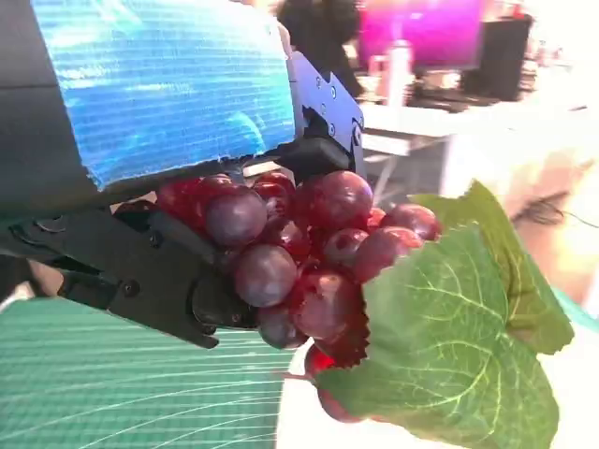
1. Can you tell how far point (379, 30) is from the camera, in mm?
About 1745 millimetres.
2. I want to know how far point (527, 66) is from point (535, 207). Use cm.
About 119.4 centimetres.
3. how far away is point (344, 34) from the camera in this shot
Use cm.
About 179.6 centimetres.
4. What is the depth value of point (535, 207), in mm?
About 2485 millimetres.
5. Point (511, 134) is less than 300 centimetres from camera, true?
Yes.
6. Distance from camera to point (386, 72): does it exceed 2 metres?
No.
